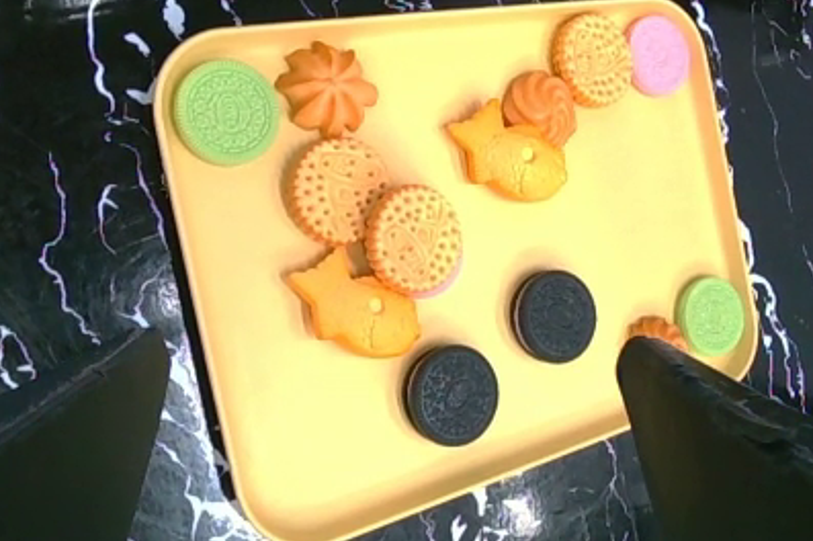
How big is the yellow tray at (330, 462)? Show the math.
True size ≈ 22.2 cm
Edge pixels: (414, 14), (509, 474)
Apparent size = √((509 - 414)² + (474 - 14)²) = 470 px
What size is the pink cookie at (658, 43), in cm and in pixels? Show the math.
True size ≈ 4.4 cm
Edge pixels: (656, 14), (664, 94)
Apparent size = √((664 - 656)² + (94 - 14)²) = 80 px
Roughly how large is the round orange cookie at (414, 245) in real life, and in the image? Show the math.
True size ≈ 4.7 cm
Edge pixels: (414, 187), (414, 294)
Apparent size = 294 - 187 = 107 px
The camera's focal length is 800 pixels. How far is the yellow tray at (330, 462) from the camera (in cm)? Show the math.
Distance from the camera = focal length × true size / apparent size = 800 × 22.2 / 470 = 37.8 cm
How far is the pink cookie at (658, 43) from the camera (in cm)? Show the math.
Distance from the camera = focal length × true size / apparent size = 800 × 4.4 / 80 = 44.0 cm
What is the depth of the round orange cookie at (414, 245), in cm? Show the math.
Distance from the camera = focal length × true size / apparent size = 800 × 4.7 / 107 = 35.1 cm
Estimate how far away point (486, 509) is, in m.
0.385
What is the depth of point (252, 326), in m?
0.337
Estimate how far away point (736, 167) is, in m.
0.475
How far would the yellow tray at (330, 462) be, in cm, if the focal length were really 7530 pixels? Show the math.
Distance from the camera = focal length × true size / apparent size = 7530 × 22.2 / 470 = 355.7 cm
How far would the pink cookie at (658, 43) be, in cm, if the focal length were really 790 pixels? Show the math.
Distance from the camera = focal length × true size / apparent size = 790 × 4.4 / 80 = 43.5 cm
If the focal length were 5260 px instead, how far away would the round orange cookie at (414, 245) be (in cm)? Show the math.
Distance from the camera = focal length × true size / apparent size = 5260 × 4.7 / 107 = 231.0 cm
